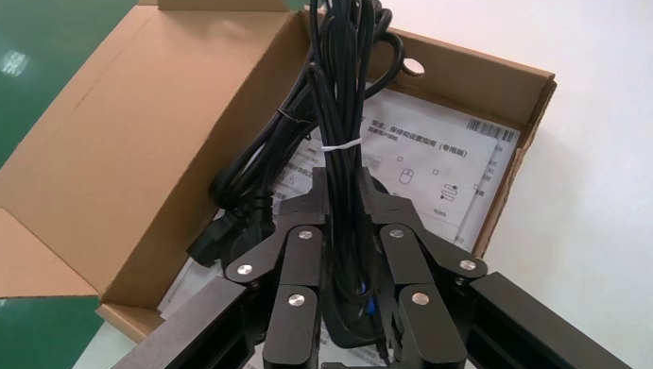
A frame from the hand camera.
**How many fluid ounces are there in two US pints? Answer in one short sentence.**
There are 32 US fluid ounces in two US pints.

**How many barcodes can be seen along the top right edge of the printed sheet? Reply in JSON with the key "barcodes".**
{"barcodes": 1}

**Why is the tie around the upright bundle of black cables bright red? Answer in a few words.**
It's white, not red.

**Estimate how far from the lens the point at 134,192 is.**
26.7 cm

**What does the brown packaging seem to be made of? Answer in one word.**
Cardboard

**What's the range from the camera to the box near 479,74?**
26.5 cm

